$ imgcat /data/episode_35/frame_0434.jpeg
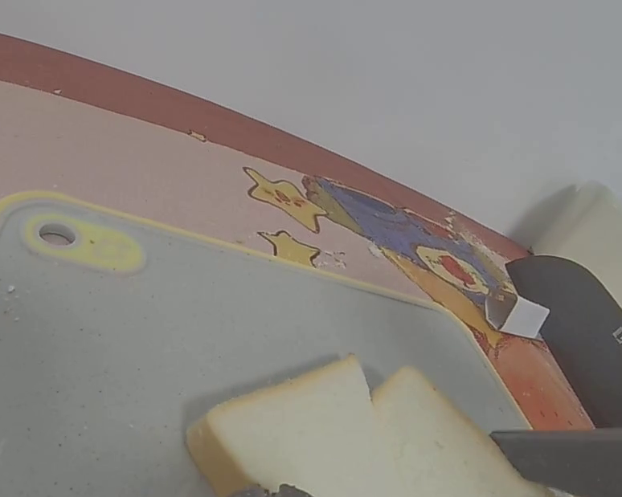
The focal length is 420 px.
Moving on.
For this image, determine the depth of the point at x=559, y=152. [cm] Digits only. 56.6
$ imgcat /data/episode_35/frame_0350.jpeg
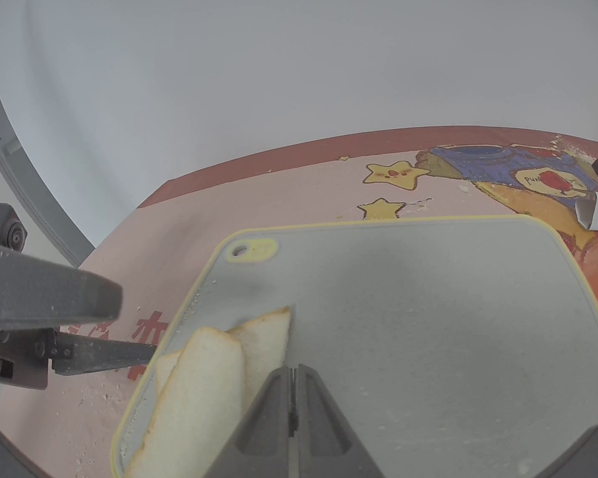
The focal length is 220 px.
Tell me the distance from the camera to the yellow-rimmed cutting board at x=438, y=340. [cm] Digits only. 7.8
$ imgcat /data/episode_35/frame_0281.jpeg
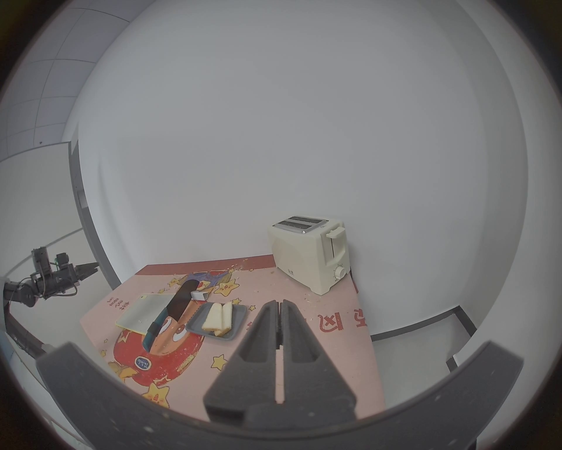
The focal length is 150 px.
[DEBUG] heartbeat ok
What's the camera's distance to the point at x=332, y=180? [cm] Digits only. 52.9
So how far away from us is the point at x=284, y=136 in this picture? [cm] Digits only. 50.9
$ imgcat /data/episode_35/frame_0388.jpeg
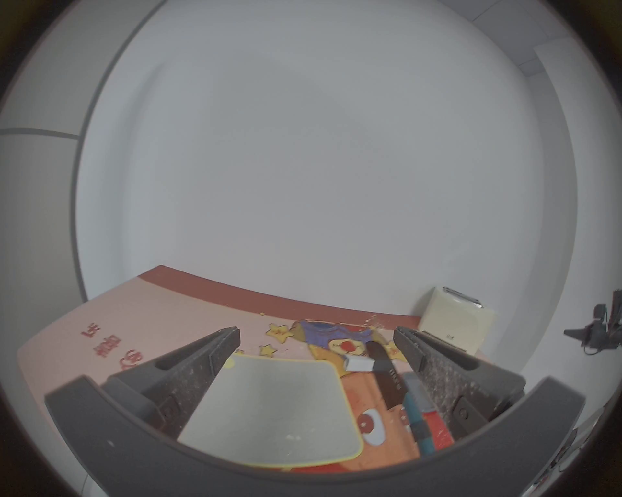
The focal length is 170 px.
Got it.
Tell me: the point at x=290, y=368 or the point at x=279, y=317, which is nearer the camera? point at x=290, y=368
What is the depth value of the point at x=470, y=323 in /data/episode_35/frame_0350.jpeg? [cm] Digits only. 7.8
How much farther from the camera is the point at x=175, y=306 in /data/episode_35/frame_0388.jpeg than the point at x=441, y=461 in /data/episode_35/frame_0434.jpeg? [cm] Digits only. 14.4
